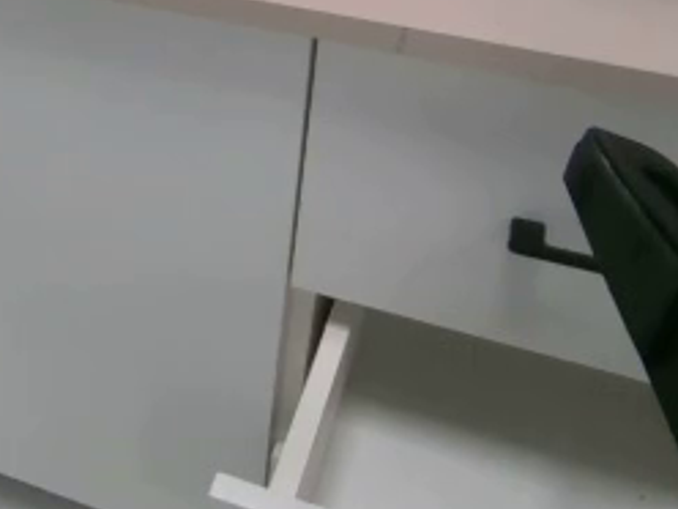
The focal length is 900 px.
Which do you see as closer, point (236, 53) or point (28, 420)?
point (236, 53)

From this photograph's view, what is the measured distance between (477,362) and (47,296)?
14.92 inches

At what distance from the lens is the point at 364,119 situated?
1.740 feet

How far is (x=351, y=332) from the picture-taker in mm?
671

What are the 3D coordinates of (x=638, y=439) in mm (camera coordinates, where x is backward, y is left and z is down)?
(-798, -240, 151)

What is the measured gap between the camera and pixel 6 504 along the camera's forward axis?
98.3 centimetres

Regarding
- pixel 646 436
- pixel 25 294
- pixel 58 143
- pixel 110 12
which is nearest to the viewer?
pixel 110 12

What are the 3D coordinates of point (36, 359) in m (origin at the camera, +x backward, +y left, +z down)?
(-0.765, 0.269, 0.095)

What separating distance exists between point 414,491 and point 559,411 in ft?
0.508

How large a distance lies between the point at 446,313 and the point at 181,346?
0.708 feet

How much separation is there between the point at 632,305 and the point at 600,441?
0.704m

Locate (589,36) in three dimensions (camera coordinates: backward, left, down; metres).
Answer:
(-0.481, -0.124, -0.111)

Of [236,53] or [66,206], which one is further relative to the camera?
[66,206]

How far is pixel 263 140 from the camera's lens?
55.6 centimetres

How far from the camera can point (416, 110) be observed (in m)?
0.520

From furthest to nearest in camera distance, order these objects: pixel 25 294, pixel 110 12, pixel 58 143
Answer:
pixel 25 294 → pixel 58 143 → pixel 110 12

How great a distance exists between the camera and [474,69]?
47.8 cm

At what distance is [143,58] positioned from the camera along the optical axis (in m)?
0.532

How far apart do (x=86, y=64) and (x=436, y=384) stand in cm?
42.1

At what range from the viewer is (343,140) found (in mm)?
544

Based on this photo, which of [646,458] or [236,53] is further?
[646,458]

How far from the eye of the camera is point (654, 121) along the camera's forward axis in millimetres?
495

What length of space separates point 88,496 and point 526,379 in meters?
0.445
